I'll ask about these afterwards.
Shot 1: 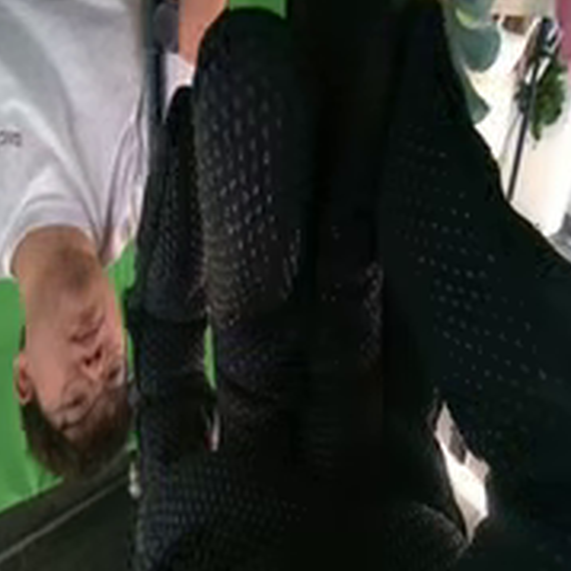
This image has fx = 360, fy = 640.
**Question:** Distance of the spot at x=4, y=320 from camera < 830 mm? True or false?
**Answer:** False

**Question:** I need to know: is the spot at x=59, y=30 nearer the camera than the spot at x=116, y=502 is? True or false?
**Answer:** True

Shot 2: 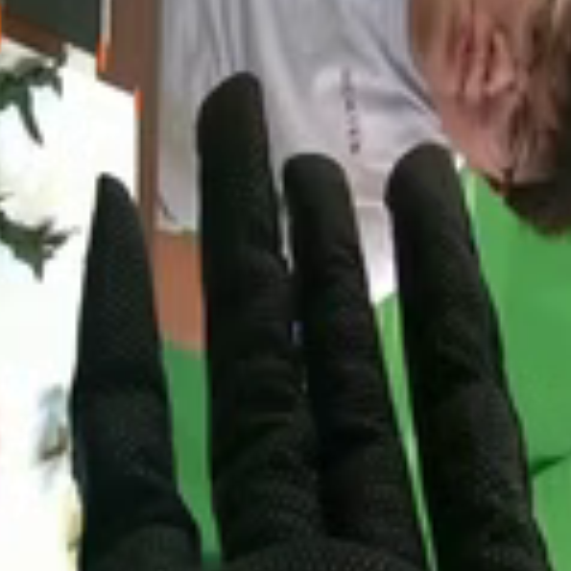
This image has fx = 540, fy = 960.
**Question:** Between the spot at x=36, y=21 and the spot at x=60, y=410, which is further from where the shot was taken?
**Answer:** The spot at x=60, y=410

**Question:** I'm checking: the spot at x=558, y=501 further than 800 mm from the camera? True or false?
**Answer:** True

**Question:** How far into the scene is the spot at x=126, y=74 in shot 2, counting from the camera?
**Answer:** 421 mm

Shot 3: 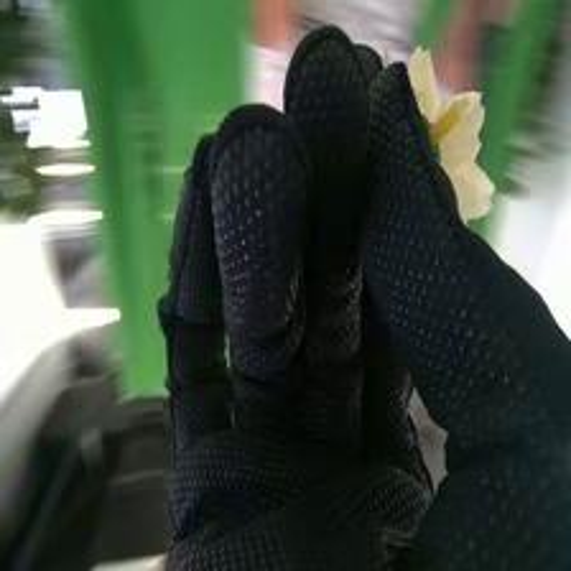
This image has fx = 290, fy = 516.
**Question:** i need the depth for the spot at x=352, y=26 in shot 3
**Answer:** 632 mm

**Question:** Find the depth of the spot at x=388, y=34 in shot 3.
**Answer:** 654 mm

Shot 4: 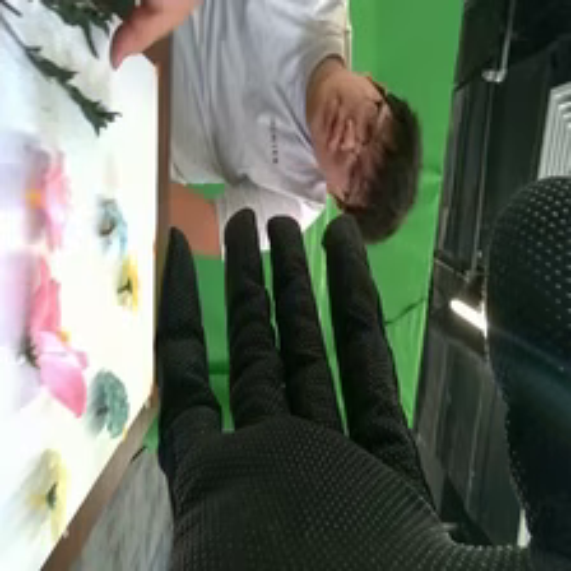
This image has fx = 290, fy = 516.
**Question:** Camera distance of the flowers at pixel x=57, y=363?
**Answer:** 227 mm

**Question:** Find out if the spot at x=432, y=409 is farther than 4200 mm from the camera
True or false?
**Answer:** False

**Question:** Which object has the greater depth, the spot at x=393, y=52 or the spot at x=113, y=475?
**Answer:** The spot at x=393, y=52

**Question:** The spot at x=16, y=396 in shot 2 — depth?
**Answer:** 296 mm

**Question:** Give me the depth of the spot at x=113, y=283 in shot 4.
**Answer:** 345 mm

